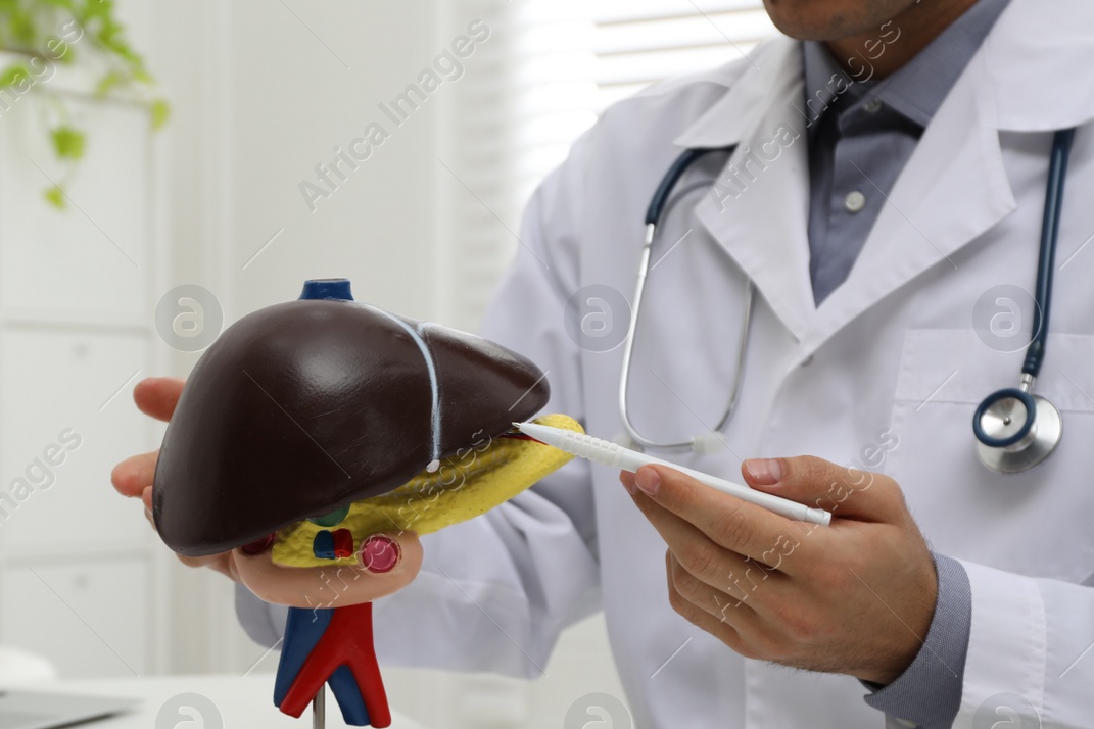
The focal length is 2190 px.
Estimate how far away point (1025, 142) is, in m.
1.308
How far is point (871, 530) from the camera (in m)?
1.064
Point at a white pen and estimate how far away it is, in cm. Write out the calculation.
Pixel: (648, 460)
Edge pixels: (514, 425), (827, 520)
Size in the image = √((827 - 514)² + (520 - 425)²) = 327 px
Actual size ≈ 15.3 cm
Distance = focal length · actual size / size in the image = 2190 · 15.3 / 327 = 102.5 cm
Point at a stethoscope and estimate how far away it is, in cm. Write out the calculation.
Pixel: (1001, 410)
Edge pixels: (628, 316), (1044, 354)
Size in the image = √((1044 - 628)² + (354 - 316)²) = 418 px
Actual size ≈ 23.8 cm
Distance = focal length · actual size / size in the image = 2190 · 23.8 / 418 = 124.7 cm
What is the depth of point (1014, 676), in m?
1.110
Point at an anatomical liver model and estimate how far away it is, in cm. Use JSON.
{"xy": [339, 539], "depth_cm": 106.0}
